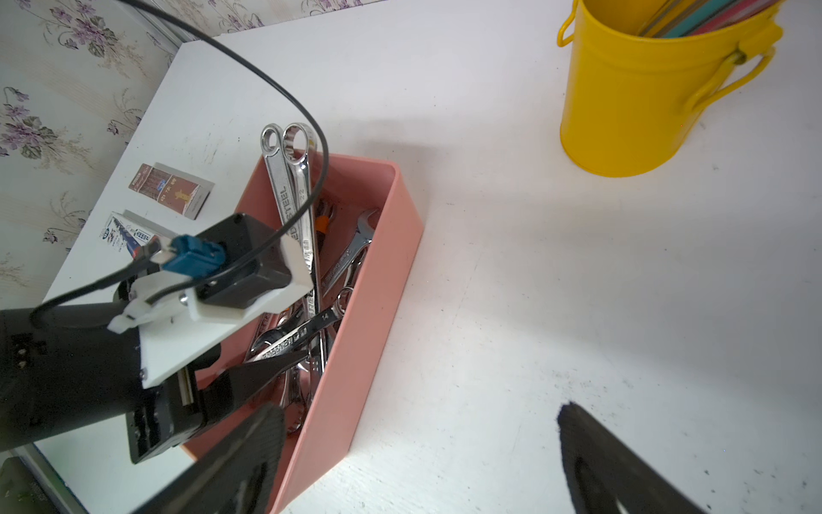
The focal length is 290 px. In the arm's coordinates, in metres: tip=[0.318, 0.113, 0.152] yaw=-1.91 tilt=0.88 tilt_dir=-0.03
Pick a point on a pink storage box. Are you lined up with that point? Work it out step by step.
Pink storage box: pixel (369, 333)
Spot straight below the gripper: (476, 392)
Gap right in the image ≈ -0.077 m
Gap up in the image ≈ 0.041 m
Image right, in the arm's axes = (cos(yaw), sin(yaw)) = (cos(-1.91), sin(-1.91)) = (-0.333, -0.943)
Image up, in the arm's axes = (-sin(yaw), cos(yaw)) = (0.943, -0.333)
Move = gap right * image right + gap up * image up = -0.077 * (-0.333, -0.943) + 0.041 * (0.943, -0.333) = (0.064, 0.059) m
Target = tip + move = (0.318, 0.113) + (0.064, 0.059) = (0.382, 0.172) m
Length of the move = sqrt(0.064^2 + 0.059^2) = 0.087 m
Lined up (within 0.02 m)? 0.087 >= 0.02, so no
